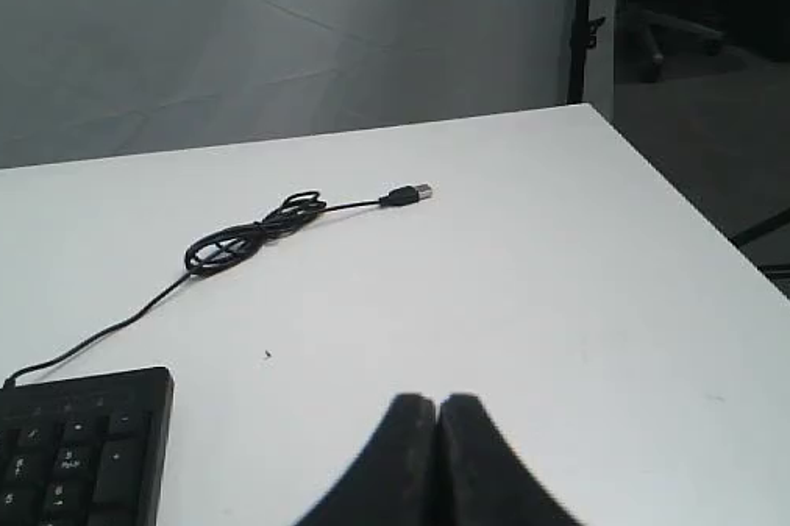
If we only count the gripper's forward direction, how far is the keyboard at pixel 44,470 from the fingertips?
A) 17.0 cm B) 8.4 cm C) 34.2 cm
A
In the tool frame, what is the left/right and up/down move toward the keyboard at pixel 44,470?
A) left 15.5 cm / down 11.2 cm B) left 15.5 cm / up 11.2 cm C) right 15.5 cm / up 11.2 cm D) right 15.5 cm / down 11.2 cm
A
